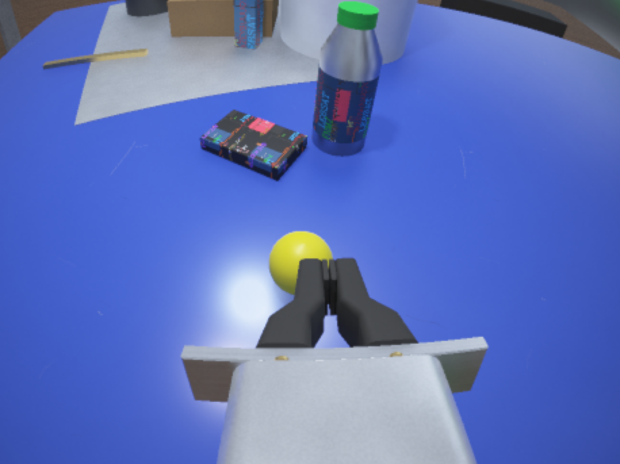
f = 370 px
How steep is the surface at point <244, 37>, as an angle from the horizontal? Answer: 90 deg
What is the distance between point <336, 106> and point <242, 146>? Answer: 0.083 m
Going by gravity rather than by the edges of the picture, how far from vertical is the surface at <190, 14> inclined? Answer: 0 deg
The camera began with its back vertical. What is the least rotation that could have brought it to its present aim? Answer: 52 deg
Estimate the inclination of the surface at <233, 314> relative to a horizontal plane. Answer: 0 deg
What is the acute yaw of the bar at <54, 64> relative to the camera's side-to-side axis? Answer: 4 deg
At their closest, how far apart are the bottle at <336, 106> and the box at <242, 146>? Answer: 0.009 m
